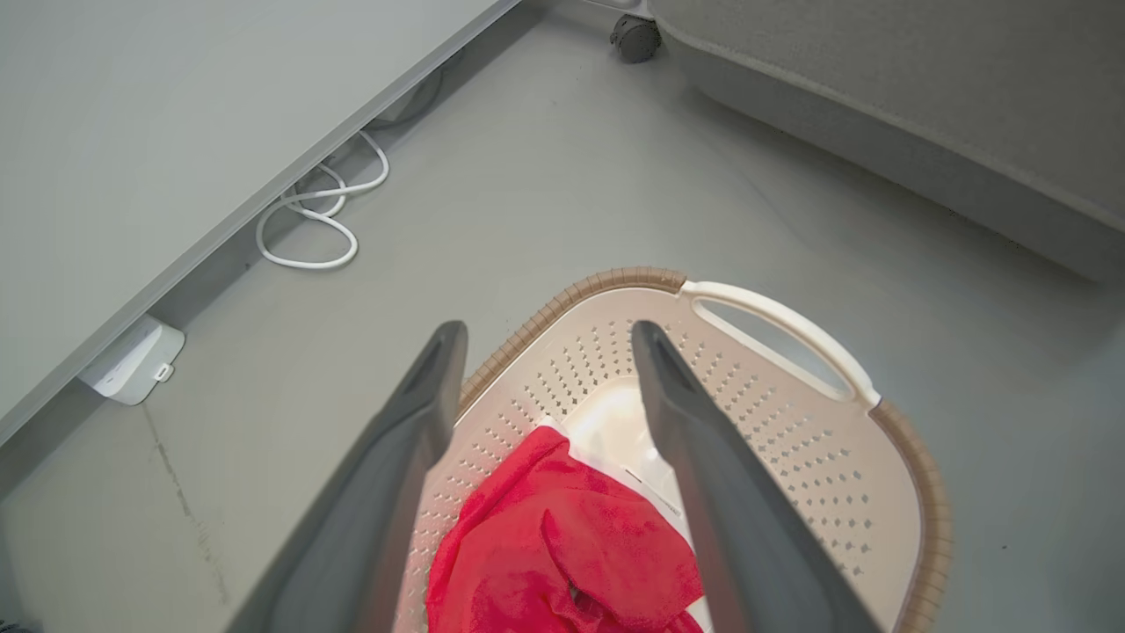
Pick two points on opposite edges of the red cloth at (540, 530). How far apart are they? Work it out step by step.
Physical size: about 15.8 cm
Edges: (452, 530), (674, 530)
Size in pixels = 674 - 452 = 222 px
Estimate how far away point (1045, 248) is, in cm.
33.6
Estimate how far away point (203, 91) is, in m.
0.38
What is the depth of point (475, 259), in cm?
48.1
